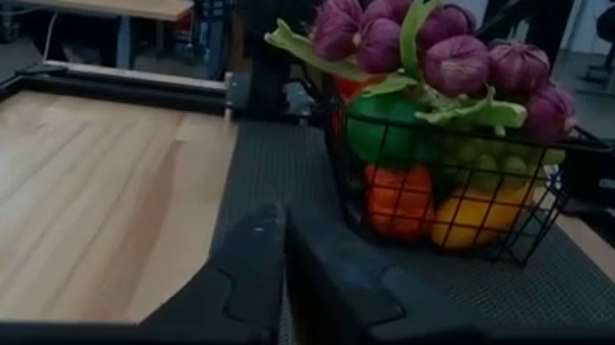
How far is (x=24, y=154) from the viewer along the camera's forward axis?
52.3cm

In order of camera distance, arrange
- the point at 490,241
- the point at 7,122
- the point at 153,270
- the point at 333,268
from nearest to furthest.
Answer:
the point at 333,268 → the point at 153,270 → the point at 490,241 → the point at 7,122

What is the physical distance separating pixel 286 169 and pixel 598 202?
513 mm

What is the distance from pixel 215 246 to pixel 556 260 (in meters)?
0.318

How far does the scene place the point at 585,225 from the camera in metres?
0.603

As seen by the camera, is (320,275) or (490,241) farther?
(490,241)

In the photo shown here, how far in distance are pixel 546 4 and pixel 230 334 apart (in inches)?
31.05

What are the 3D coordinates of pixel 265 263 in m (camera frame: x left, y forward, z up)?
(0.006, 0.076, -0.013)

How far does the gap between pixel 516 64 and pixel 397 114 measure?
100 mm

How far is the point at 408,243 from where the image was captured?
0.497 m

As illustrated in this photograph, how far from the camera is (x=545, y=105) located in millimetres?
438

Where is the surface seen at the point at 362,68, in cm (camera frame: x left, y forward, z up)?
(-4.8, 47.6, 9.5)

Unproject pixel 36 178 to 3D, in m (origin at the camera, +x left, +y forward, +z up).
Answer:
(0.265, 0.481, -0.007)

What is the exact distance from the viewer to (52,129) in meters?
0.598

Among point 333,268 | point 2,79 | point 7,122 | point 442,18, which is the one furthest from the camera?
point 2,79

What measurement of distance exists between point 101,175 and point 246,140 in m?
0.205

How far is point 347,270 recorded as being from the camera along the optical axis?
7.6 cm

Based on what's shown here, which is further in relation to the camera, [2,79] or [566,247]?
[2,79]

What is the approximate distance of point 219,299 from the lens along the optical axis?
0.064 metres

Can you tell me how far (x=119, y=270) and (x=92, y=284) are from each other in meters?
0.025

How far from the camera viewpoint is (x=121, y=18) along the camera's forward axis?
7.239 ft

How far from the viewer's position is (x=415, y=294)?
0.069 meters

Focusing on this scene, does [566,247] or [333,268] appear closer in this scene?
[333,268]
